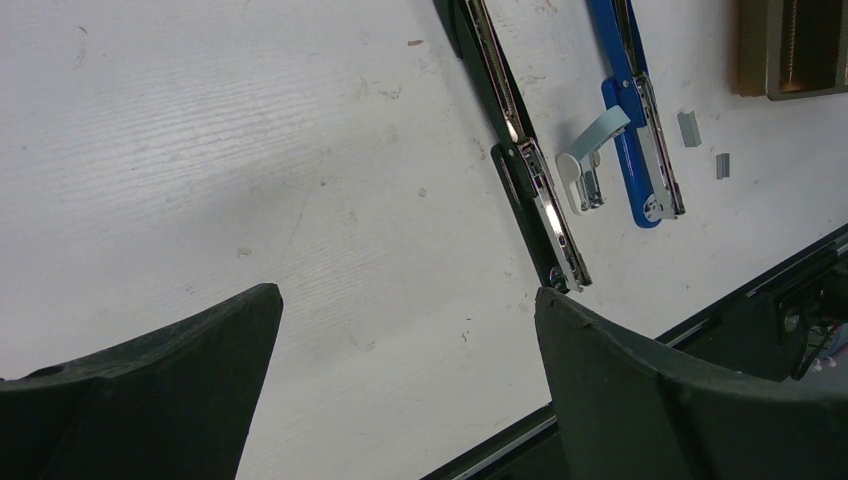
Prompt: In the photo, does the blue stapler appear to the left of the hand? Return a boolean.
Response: false

